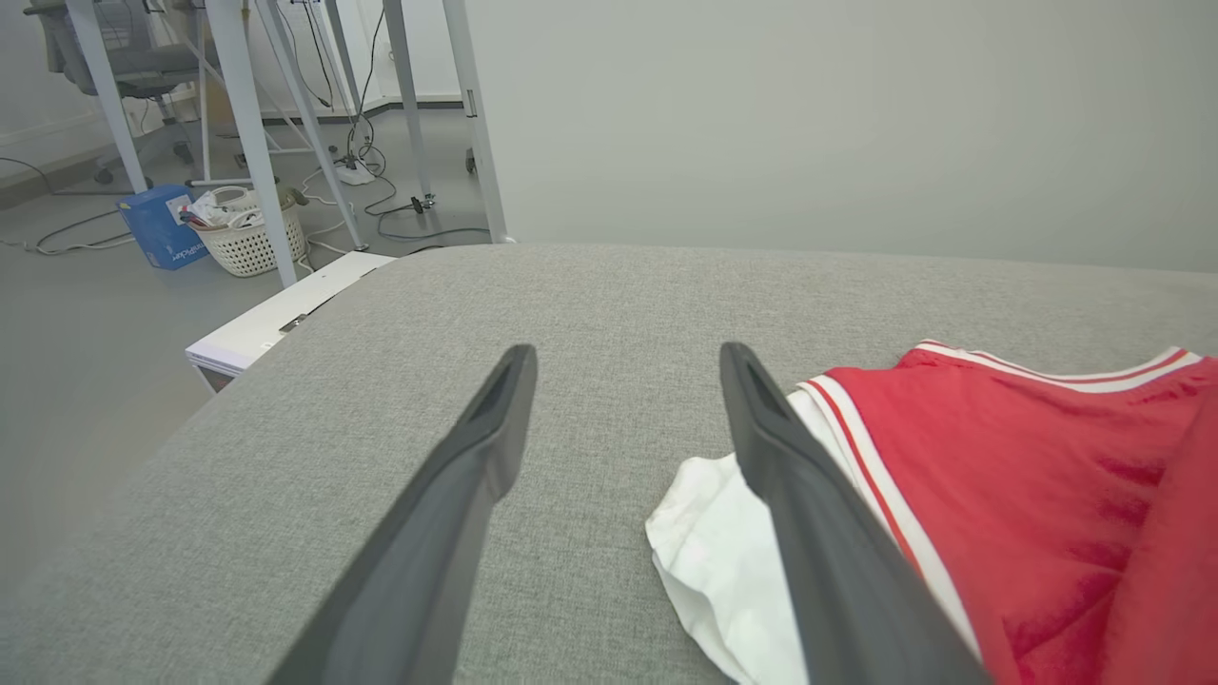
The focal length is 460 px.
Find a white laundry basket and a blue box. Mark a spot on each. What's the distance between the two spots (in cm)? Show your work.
White laundry basket: pixel (248, 242), depth: about 113.4 cm
Blue box: pixel (161, 226), depth: about 119.8 cm
Difference in the image plane: about 31.0 cm
Depth difference = 119.8 - 113.4 = 6.4 cm
Straight-line distance = sqrt(difference in the image plane^2 + depth difference^2) = sqrt(31.0^2 + 6.4^2) = 31.7 cm
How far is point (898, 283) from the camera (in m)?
0.345
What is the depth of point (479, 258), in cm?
43.2
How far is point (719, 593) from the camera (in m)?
0.162
